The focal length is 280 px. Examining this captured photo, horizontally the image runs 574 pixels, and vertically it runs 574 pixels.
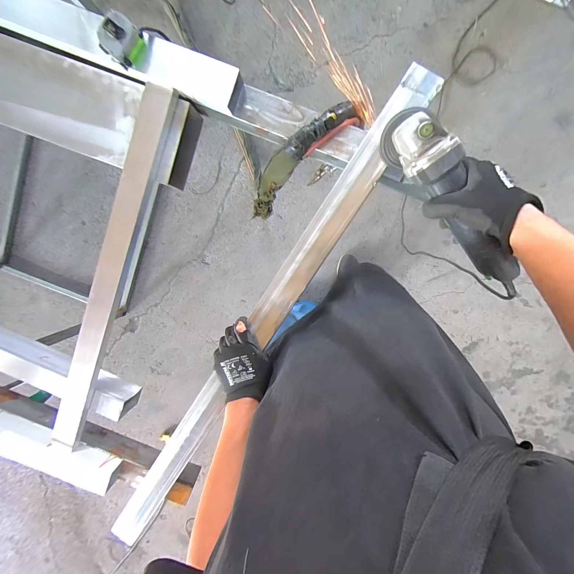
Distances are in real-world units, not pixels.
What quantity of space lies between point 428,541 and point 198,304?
1.31 meters

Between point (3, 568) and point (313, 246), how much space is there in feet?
9.06

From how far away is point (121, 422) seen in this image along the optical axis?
1479mm

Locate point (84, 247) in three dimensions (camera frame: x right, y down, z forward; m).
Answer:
(-0.937, -0.182, 1.282)

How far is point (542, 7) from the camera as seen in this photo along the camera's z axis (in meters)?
1.07

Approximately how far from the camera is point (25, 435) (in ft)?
2.39

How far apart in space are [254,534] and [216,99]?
585mm

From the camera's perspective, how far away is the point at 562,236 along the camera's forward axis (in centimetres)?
30.8

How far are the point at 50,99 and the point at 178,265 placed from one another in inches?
34.85

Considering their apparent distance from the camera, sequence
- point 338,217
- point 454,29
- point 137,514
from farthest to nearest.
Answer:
point 454,29, point 137,514, point 338,217

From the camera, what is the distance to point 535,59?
1.11 meters

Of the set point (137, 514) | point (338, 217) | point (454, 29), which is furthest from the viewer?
point (454, 29)

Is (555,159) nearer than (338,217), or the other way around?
(338,217)

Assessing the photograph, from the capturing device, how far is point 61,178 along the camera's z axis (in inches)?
44.33

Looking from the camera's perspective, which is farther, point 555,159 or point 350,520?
point 555,159

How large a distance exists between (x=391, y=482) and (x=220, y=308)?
1.25 metres

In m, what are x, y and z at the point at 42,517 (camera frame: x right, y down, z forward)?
(-1.432, 1.346, 1.621)

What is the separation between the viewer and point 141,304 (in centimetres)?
135.6

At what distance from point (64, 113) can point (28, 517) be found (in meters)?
2.29

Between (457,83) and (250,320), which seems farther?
(457,83)

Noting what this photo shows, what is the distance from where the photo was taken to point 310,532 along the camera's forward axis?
0.20m

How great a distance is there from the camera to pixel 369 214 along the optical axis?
1.26 meters

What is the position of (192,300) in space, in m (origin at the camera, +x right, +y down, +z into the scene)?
(-0.461, 0.067, 1.354)
